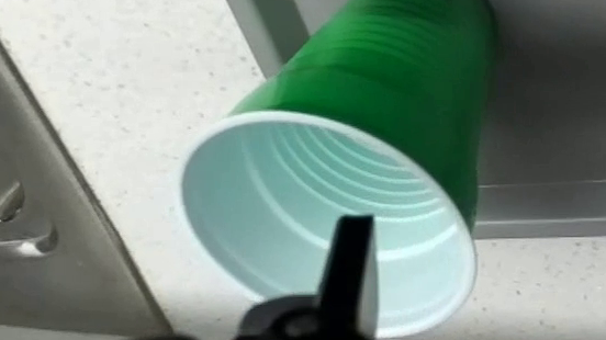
pixel 49,197 distance to camera (millimeters) = 494
camera-nearest of pixel 120,115 and pixel 477,65 = pixel 477,65
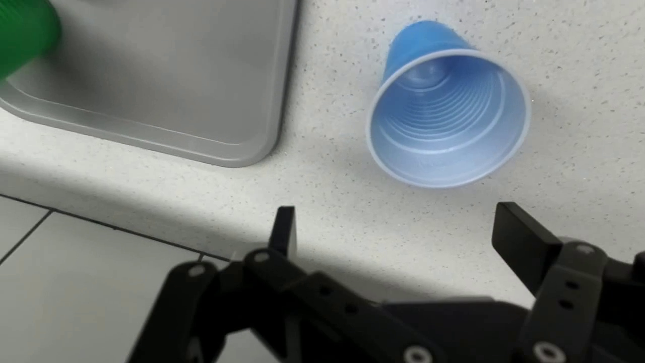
pixel 271,113 distance to camera (millimeters) = 339
camera-nearest of pixel 562,66 and pixel 18,269 = pixel 562,66
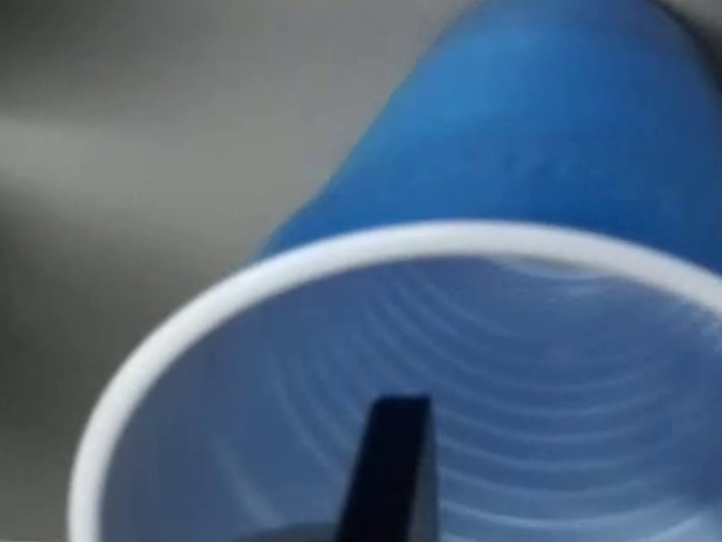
pixel 542,455 distance to camera (millimeters) = 198
camera-nearest of pixel 54,239 and pixel 398,450 = pixel 398,450
